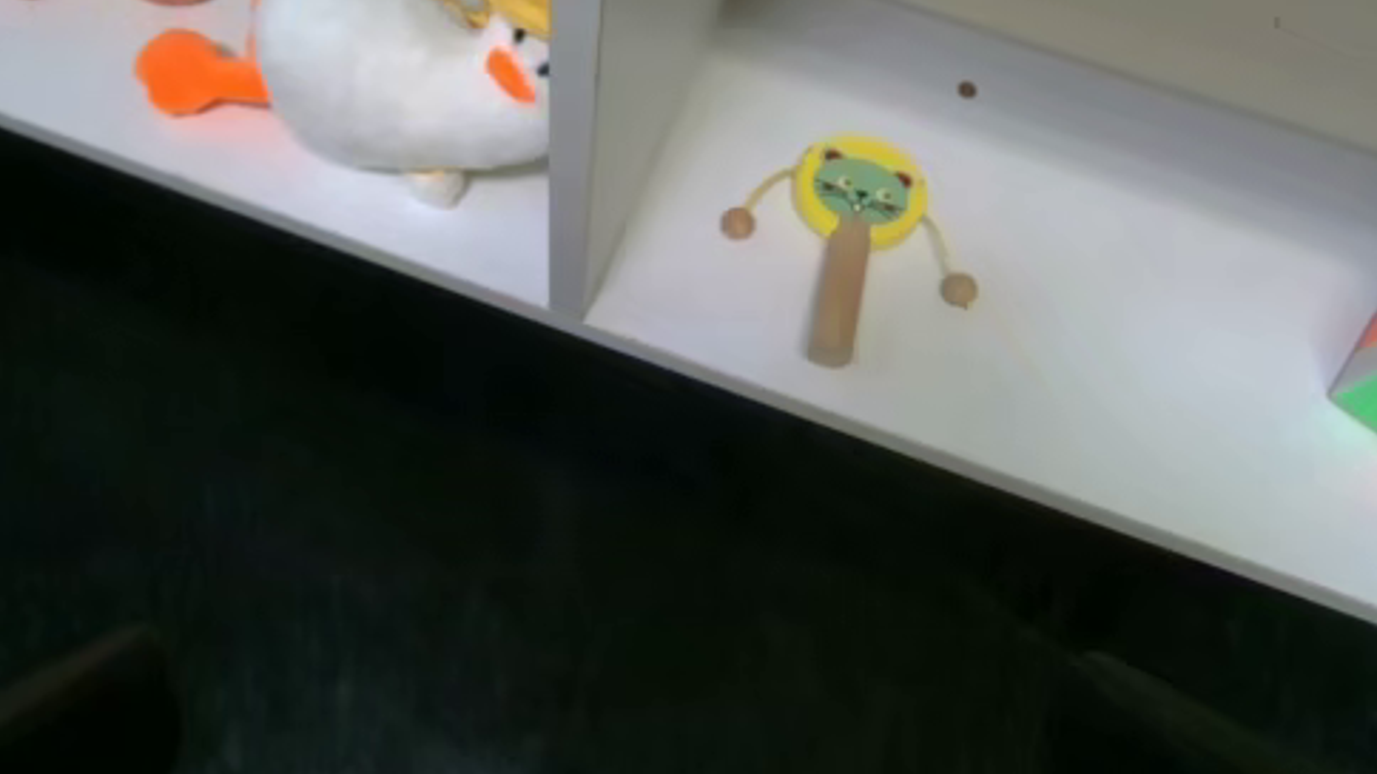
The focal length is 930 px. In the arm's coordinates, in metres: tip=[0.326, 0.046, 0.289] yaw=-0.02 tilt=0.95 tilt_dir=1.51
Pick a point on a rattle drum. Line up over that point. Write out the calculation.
Rattle drum: at (846, 231)
Going straight down, the gripper lands at: (576, 768)
Offset right in the image ≈ 0.091 m
Offset up in the image ≈ 0.185 m
Image right, in the arm's axes = (cos(yaw), sin(yaw)) = (cos(-0.02), sin(-0.02)) = (1.000, -0.020)
Image up, in the arm's axes = (-sin(yaw), cos(yaw)) = (0.020, 1.000)
Move = offset right × image right + offset up × image up = 0.091 × (1.000, -0.020) + 0.185 × (0.020, 1.000) = (0.095, 0.183) m
Goal = tip + move = (0.326, 0.046) + (0.095, 0.183) = (0.421, 0.229) m
Length of the move = √(0.095² + 0.183²) = 0.206 m
Lined up before moving (within 0.02 m)? 0.206 ≥ 0.02, so no
